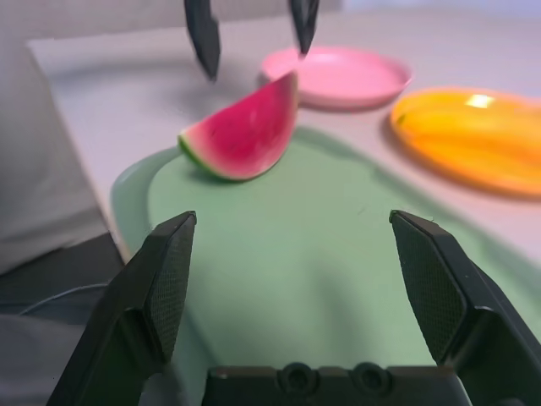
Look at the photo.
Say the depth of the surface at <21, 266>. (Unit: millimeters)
About 1016 millimeters.
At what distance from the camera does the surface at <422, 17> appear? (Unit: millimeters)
Maybe 715 millimeters.
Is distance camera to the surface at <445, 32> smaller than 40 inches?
Yep
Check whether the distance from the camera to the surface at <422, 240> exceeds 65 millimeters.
Yep
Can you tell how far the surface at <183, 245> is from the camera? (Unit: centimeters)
Close to 11.2 centimeters.
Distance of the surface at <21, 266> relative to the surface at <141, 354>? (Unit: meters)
approx 1.192 meters
